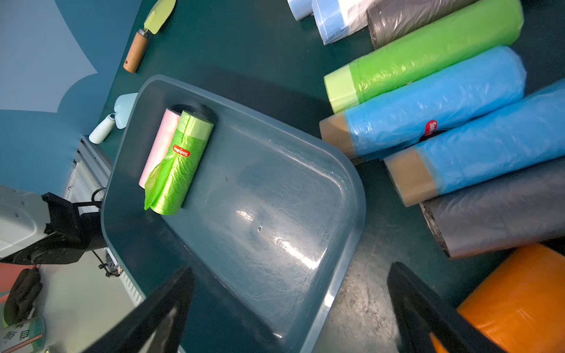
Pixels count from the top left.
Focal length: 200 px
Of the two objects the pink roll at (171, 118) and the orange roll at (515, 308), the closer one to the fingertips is the orange roll.
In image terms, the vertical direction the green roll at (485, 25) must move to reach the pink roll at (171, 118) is down.
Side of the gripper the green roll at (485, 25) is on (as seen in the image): right
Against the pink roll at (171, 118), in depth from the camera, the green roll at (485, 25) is closer.
